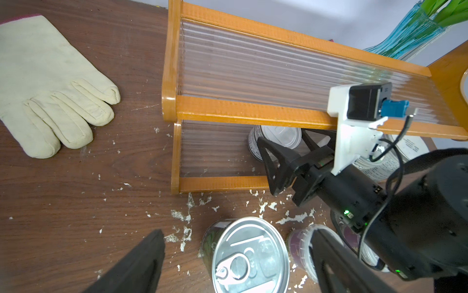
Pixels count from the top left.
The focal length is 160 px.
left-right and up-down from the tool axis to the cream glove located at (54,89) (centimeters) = left: 27.8, then up: 4.4
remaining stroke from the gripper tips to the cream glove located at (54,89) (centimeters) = 19.7
